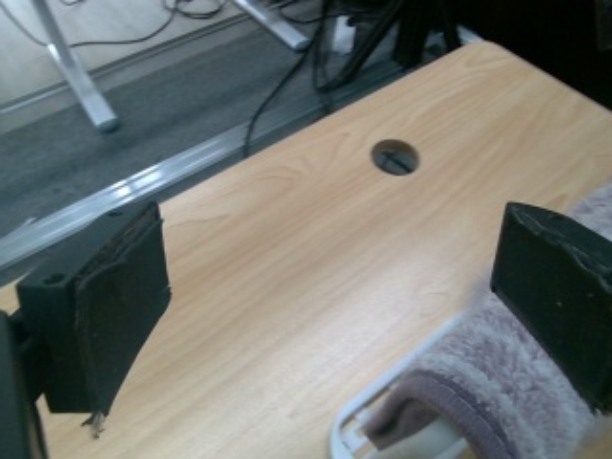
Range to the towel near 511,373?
0.107 meters
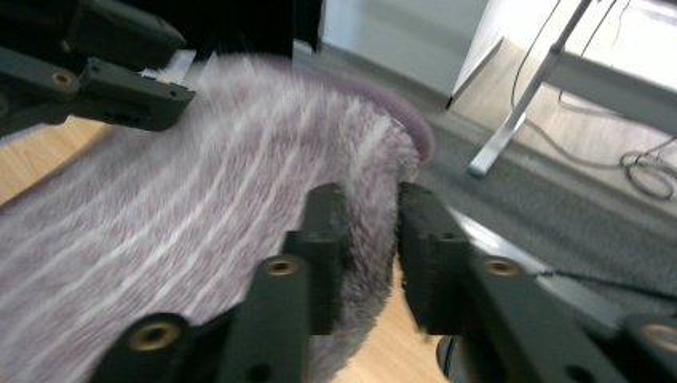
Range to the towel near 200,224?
0.157 meters
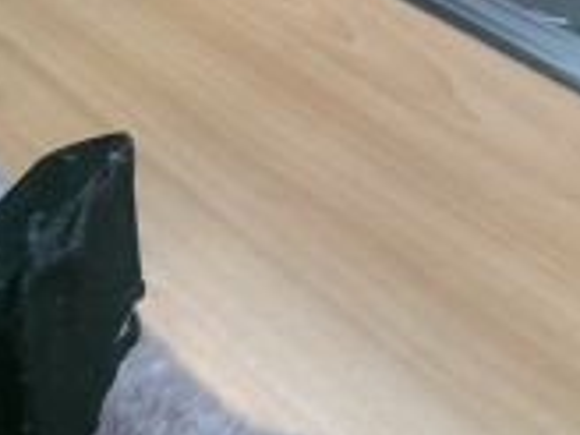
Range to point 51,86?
0.415 meters
